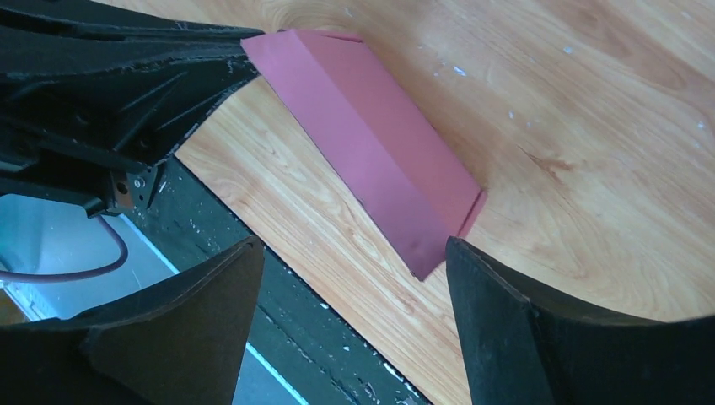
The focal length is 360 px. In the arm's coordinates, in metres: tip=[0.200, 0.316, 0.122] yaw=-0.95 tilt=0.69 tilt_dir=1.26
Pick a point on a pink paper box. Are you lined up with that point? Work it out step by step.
Pink paper box: at (403, 173)
Going straight down, the gripper lands at: (418, 179)
Offset right in the picture ~ 0.019 m (as if seen from straight overhead; perspective puts the point's pixel left of the landing spot)
Offset up in the picture ~ 0.026 m
Picture right, in the arm's axes = (cos(yaw), sin(yaw)) = (cos(-0.95), sin(-0.95)) = (0.582, -0.813)
Picture up, in the arm's axes = (-sin(yaw), cos(yaw)) = (0.813, 0.582)
Move = offset right * picture right + offset up * picture up = 0.019 * (0.582, -0.813) + 0.026 * (0.813, 0.582) = (0.032, 0.000) m
Goal = tip + move = (0.200, 0.316) + (0.032, 0.000) = (0.232, 0.316) m
Distance to move = sqrt(0.032**2 + 0.000**2) = 0.032 m
Lined up (within 0.02 m)? 0.032 >= 0.02, so no
